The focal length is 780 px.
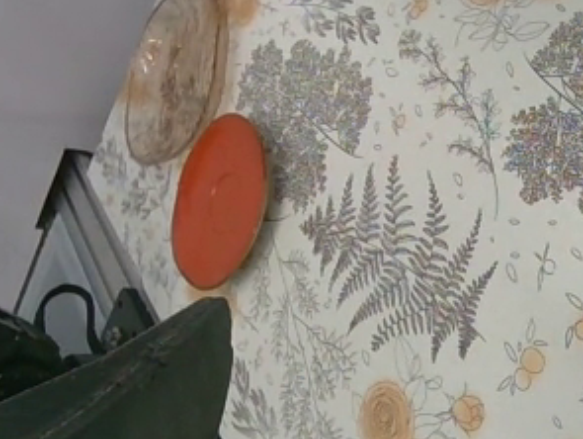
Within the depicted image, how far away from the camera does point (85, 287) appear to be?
0.73 m

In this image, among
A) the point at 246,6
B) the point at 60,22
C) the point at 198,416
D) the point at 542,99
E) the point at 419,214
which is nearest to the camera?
the point at 198,416

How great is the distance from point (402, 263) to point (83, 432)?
0.33 metres

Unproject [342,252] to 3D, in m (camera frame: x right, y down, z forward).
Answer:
(0.030, 0.019, 0.446)

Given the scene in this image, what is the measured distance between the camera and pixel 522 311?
33.6cm

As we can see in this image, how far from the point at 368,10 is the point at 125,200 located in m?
0.32

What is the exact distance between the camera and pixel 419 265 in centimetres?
39.4

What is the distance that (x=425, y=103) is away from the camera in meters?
0.41

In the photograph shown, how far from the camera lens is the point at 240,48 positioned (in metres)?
0.58

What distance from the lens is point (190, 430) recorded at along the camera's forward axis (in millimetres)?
128

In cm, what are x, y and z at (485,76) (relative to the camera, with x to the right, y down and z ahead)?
(9.6, -7.1, 37.6)

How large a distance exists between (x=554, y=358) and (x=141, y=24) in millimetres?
567

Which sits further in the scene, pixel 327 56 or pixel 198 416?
pixel 327 56

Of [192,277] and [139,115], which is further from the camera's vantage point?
[139,115]

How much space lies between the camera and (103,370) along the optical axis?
0.11 metres

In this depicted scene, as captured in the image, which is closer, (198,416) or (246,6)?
(198,416)

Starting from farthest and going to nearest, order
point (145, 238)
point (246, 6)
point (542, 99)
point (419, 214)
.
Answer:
1. point (145, 238)
2. point (246, 6)
3. point (419, 214)
4. point (542, 99)

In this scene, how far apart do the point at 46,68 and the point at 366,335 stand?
473 millimetres

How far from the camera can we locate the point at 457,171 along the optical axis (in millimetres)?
382

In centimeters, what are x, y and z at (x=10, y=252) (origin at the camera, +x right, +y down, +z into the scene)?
(-28.4, 3.3, 85.0)

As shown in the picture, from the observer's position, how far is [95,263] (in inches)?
28.73

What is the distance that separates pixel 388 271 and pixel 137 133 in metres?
0.32

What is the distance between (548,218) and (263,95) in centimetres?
26.2
